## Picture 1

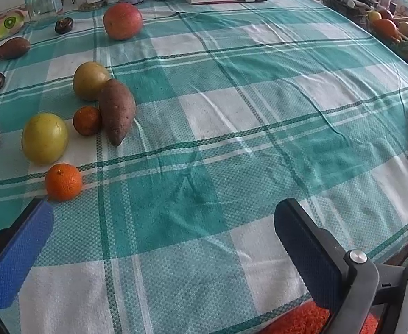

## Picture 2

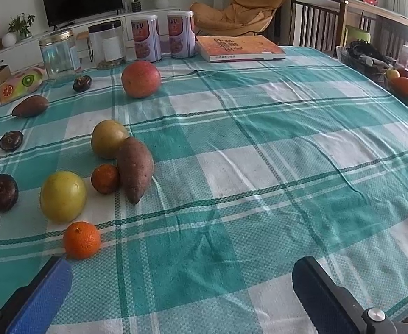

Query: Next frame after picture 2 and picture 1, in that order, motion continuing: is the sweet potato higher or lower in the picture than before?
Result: higher
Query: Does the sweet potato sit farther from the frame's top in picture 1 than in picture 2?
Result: no
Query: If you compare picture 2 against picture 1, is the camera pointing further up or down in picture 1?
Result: down
